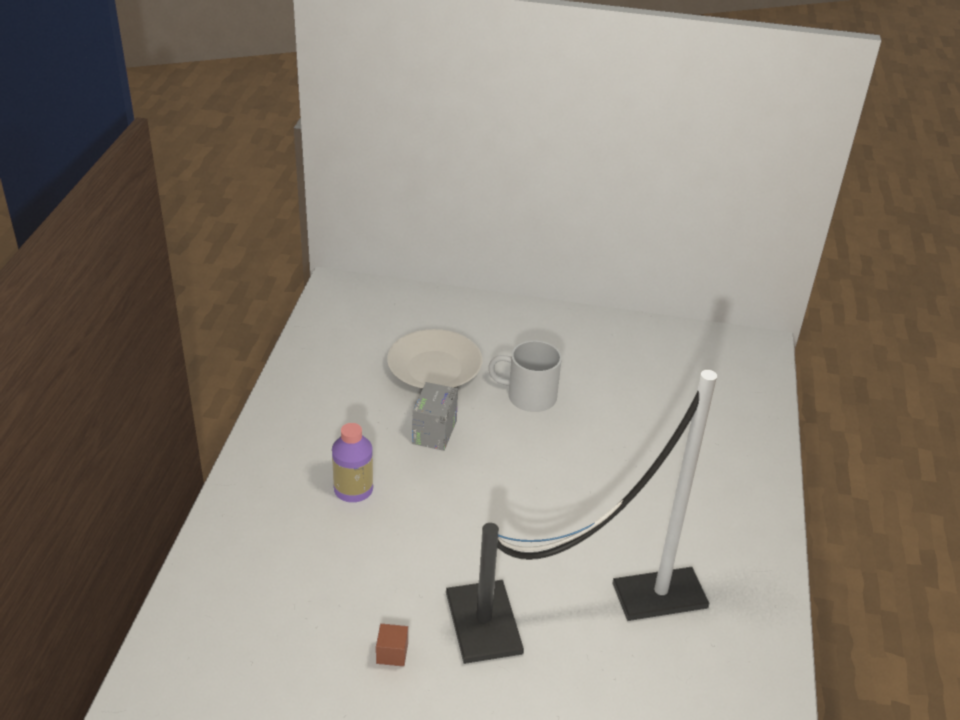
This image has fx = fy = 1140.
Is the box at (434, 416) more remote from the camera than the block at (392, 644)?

Yes

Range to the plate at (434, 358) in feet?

6.4

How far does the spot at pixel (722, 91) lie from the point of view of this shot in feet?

5.9

